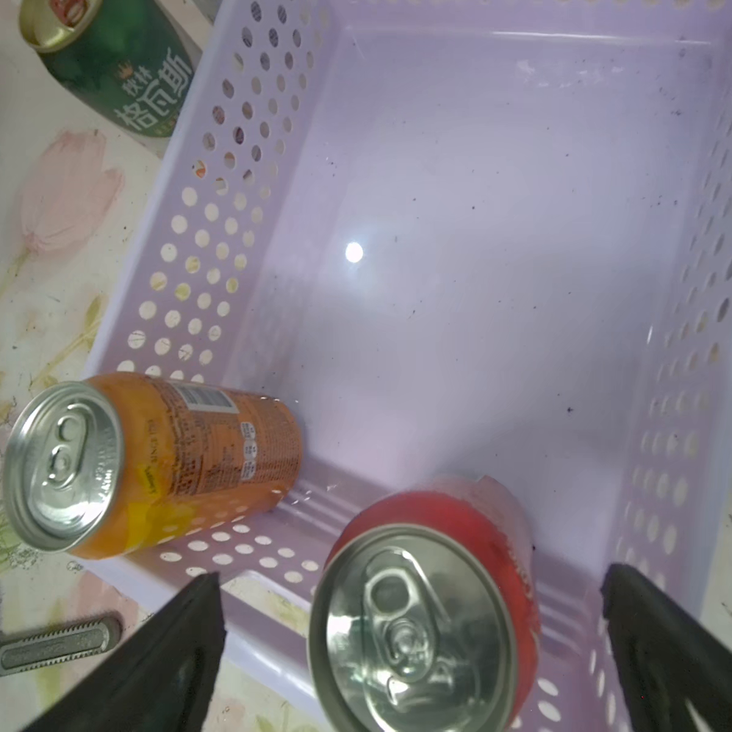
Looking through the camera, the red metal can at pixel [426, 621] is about 10.3 centimetres away.
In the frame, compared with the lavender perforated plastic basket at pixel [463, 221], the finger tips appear lower.
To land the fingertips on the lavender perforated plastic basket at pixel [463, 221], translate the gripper 2.9 centimetres right, 4.7 centimetres up and 18.8 centimetres forward.
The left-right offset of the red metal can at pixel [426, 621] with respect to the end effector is 0.3 centimetres right.
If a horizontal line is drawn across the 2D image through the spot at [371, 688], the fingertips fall above it.
